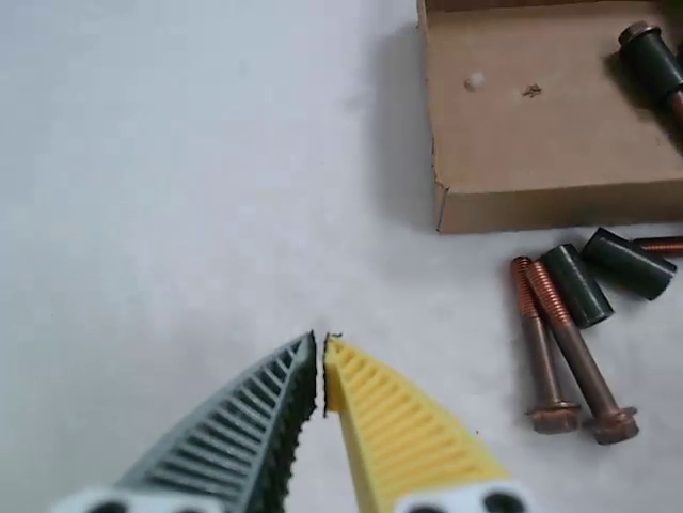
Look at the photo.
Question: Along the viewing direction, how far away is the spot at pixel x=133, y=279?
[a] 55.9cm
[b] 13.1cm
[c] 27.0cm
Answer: c

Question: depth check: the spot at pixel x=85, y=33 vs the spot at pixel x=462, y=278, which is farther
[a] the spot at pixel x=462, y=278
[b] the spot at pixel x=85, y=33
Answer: b

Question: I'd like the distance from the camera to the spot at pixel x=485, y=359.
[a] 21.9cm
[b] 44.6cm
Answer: a

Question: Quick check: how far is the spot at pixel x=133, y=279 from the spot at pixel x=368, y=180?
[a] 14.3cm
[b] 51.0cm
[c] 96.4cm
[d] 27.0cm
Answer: a

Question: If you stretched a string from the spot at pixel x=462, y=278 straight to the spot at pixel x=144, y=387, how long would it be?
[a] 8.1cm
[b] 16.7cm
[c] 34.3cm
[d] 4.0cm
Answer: b

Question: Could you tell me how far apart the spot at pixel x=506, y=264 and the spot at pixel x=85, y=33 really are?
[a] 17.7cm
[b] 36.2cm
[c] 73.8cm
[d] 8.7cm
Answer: b

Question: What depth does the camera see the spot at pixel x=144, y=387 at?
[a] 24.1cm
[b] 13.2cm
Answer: a

